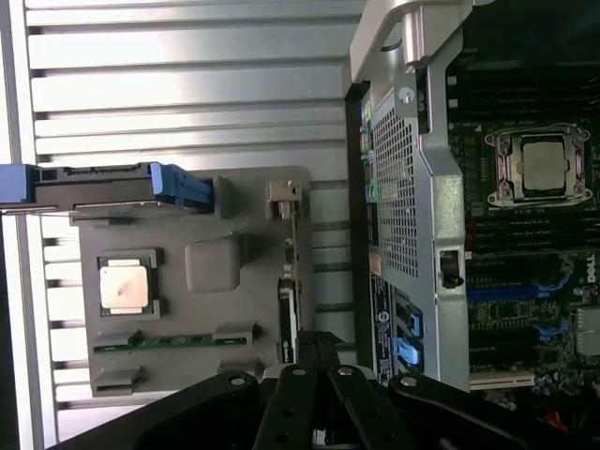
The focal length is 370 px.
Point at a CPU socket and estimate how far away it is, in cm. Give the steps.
Pixel: (540, 161)
Edges: (497, 168), (584, 164)
Span in pixels = √((584 − 497)² + (168 − 164)²) = 87 px
True span ≈ 8.3 cm
Depth = focal length × true span / span in pixels = 370 × 8.3 / 87 = 35.3 cm
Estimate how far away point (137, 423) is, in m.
0.08
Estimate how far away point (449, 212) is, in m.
0.19
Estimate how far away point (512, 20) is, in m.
0.24
